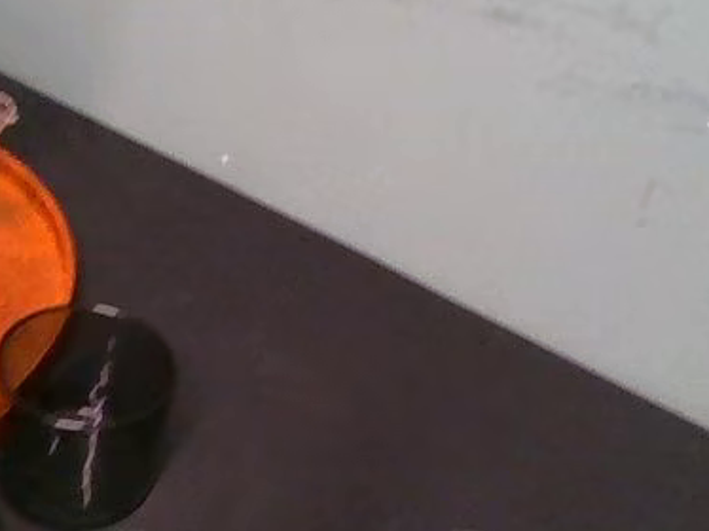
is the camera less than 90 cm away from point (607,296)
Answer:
yes
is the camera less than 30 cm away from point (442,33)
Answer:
no
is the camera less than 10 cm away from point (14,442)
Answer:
no
